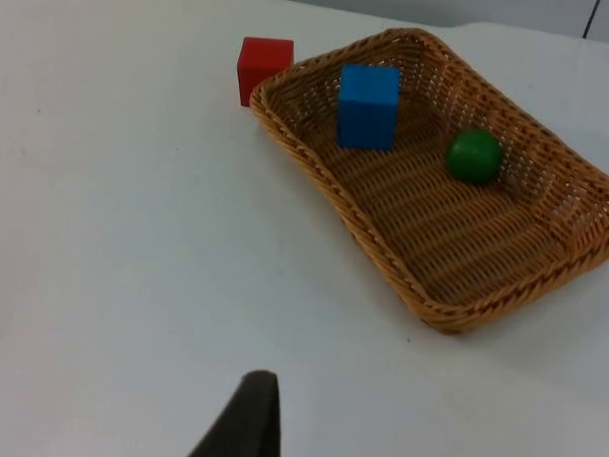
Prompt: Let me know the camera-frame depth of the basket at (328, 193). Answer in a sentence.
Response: Relative to the camera, the basket at (328, 193) sits at a depth of 455 millimetres.

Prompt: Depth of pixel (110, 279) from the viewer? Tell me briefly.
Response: The z-distance from the camera to pixel (110, 279) is 482 millimetres.

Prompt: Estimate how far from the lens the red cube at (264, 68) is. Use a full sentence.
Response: The distance from the camera to the red cube at (264, 68) comes out to 582 millimetres.

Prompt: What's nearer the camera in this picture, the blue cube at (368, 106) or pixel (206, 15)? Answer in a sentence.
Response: In the comparison between the blue cube at (368, 106) and pixel (206, 15), the closer to the camera is the blue cube at (368, 106).

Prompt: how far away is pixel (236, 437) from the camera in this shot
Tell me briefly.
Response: The photo places pixel (236, 437) at a depth of 87 millimetres.

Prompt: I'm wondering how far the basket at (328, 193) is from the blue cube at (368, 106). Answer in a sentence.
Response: From the blue cube at (368, 106) to the basket at (328, 193) it is 103 millimetres.

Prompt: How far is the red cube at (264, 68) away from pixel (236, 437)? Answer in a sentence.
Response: The straight-line distance between the red cube at (264, 68) and pixel (236, 437) is 527 millimetres.

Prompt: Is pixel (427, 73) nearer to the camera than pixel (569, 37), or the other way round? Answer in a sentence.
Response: Between pixel (569, 37) and pixel (427, 73), the lens is nearest to pixel (427, 73).

